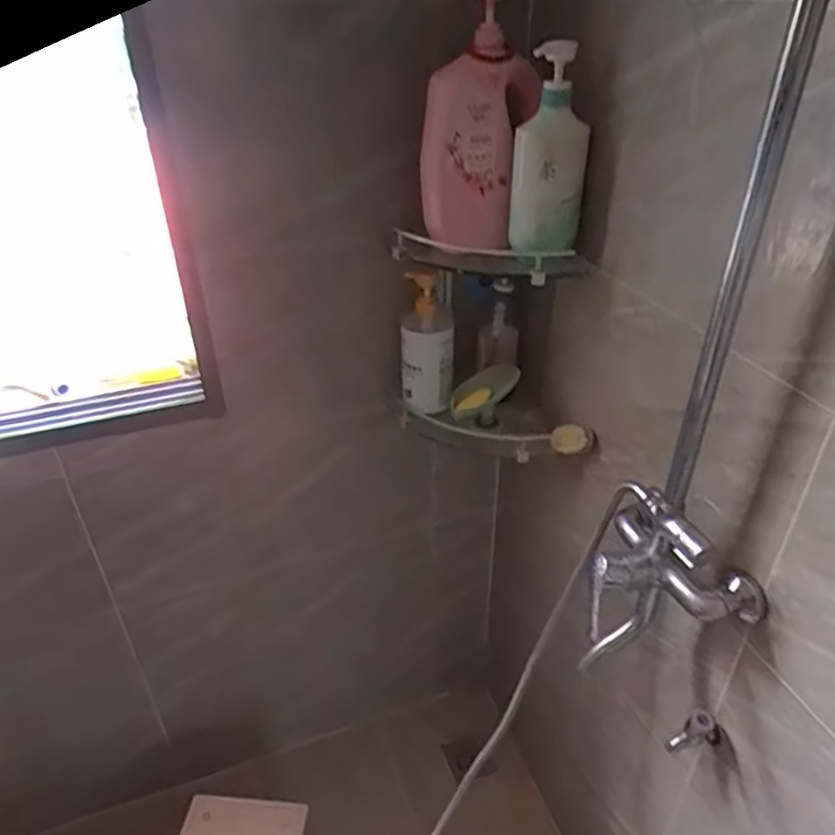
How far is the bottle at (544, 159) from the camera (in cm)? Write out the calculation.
Edges: (563, 38), (539, 254)
Actual span: about 26.5 cm
Apparent span = sqrt((563 - 539)^2 + (254 - 38)^2) = 217 px
Focal length: about 660 px
Depth = focal length * actual span / apparent span = 660 * 26.5 / 217 = 80.6 cm
